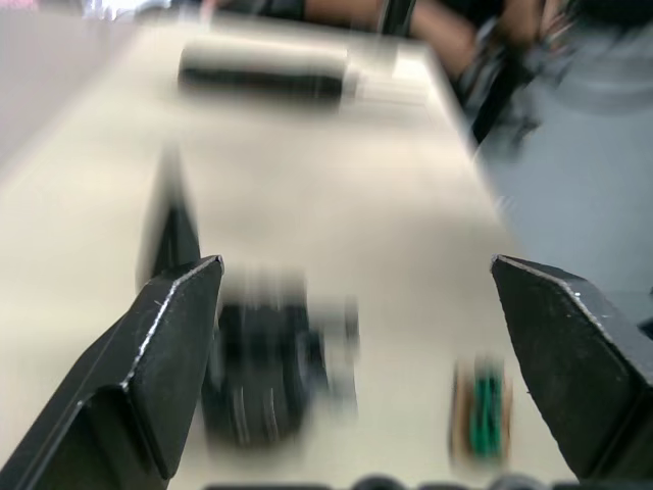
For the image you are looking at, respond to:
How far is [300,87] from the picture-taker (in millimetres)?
416

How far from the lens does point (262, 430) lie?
0.513 feet

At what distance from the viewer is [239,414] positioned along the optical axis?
0.503 feet

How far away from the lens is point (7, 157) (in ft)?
0.96

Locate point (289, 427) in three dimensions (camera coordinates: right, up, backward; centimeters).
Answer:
(-1.4, -7.0, -15.4)

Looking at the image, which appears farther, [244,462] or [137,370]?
[244,462]

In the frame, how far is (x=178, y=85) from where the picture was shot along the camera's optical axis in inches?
15.74

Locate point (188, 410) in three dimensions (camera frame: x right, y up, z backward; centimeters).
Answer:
(-2.7, -3.2, -7.7)

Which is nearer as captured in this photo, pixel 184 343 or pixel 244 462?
pixel 184 343

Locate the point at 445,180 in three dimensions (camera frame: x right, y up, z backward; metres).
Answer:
(0.104, 0.057, -0.350)

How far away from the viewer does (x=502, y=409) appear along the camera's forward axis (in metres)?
0.20

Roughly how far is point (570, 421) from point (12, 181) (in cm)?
34.1

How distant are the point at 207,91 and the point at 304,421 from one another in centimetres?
33.4

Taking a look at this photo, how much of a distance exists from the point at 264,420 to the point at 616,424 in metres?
0.12

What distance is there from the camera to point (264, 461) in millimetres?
170

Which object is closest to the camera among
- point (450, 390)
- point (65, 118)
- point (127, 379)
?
point (127, 379)

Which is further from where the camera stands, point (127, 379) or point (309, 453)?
point (309, 453)

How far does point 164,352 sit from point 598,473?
0.247ft

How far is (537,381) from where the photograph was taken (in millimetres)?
82

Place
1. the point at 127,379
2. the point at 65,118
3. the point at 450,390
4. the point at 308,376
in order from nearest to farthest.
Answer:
the point at 127,379
the point at 308,376
the point at 450,390
the point at 65,118

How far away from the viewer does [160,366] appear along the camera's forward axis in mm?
66

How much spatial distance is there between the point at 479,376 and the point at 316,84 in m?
0.33

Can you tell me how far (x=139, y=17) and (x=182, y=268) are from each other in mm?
567
